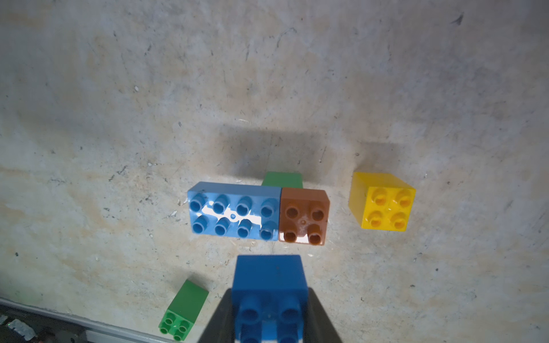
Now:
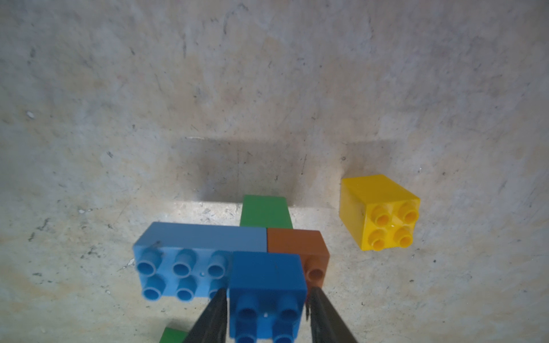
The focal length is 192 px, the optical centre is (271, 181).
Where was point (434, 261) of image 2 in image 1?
[436, 269]
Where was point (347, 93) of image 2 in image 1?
[365, 101]
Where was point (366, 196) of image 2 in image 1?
[371, 182]
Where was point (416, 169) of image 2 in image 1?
[422, 174]
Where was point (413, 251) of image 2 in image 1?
[415, 254]
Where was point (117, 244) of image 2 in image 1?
[168, 195]
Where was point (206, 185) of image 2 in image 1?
[243, 159]
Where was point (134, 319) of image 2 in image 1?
[164, 265]
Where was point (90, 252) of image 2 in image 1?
[147, 198]
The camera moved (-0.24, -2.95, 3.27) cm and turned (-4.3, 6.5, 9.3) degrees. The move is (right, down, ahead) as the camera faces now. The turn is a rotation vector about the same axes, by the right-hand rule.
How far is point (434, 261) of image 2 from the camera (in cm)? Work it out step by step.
Same point in image 1: (436, 269)
Lens distortion: small, but non-square pixels can throw off triangulation
Depth by eye ≈ 18.3 cm
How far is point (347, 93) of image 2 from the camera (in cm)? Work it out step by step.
Same point in image 1: (365, 101)
Lens distortion: small, but non-square pixels can throw off triangulation
Depth by eye ≈ 12.4 cm
